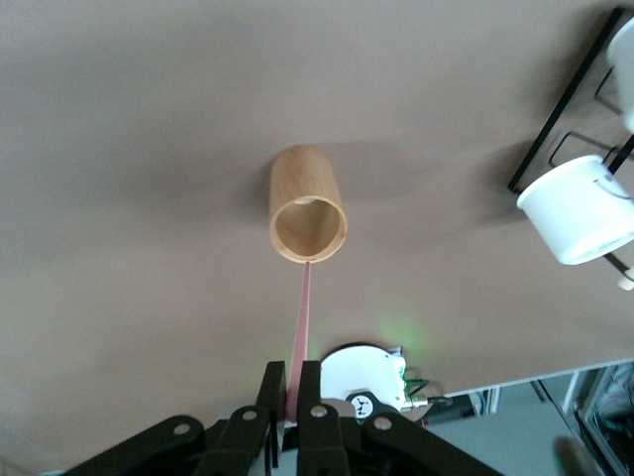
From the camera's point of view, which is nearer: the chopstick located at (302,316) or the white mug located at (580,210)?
It's the chopstick.
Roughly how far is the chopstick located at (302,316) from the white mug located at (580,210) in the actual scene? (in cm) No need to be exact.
Roughly 32 cm in a straight line.
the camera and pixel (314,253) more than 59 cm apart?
no
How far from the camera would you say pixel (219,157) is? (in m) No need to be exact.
0.46 m or so.
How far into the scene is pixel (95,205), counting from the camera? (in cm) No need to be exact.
It's 48 cm away.
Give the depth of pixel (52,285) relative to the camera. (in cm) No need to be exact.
About 55 cm from the camera.
